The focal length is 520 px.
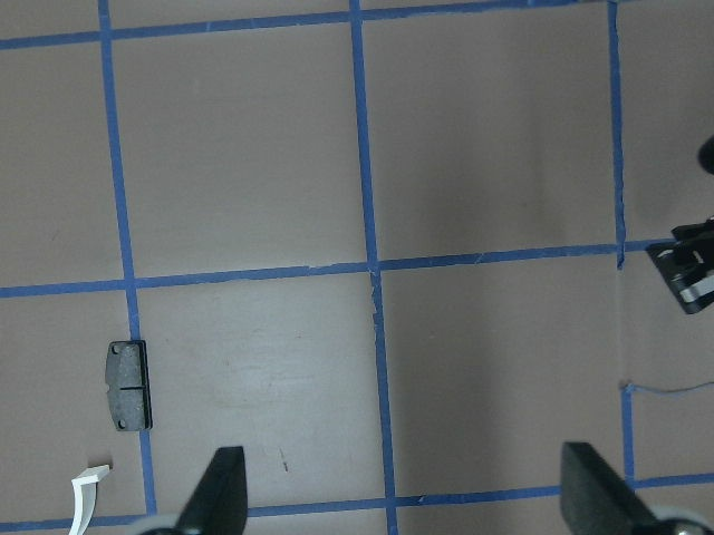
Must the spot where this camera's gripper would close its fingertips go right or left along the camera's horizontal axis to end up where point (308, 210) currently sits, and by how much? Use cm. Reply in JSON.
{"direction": "left", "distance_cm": 6.3}

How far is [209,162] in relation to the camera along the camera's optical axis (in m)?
0.501

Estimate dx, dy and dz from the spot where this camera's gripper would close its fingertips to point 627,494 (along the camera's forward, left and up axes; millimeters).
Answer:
(-45, -48, 7)

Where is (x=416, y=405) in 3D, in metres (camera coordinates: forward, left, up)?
(0.515, -0.056, -0.135)

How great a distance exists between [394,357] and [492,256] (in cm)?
13.8

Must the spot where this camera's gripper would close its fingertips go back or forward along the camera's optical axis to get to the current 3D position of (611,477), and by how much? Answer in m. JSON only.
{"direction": "back", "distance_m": 0.038}

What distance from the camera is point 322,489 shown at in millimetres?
521

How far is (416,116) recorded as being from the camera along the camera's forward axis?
0.498 m

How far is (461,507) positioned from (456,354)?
15.6cm

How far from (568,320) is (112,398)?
17.93 inches

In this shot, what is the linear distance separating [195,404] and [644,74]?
21.37 inches

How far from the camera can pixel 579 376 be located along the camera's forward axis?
513 millimetres

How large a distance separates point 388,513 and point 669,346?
1.070ft

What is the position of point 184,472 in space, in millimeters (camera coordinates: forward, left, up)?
(519, 176, -204)

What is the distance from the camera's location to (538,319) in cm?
51.0

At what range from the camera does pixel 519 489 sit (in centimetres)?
52.0

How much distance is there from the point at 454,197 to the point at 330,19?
8.15 inches

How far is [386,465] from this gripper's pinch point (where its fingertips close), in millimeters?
385

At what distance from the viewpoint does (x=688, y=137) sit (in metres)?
0.500

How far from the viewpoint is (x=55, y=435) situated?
1.695ft

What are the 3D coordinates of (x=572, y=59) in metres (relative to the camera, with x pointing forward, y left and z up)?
(0.495, -0.204, 0.201)

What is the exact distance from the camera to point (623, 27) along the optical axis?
493mm
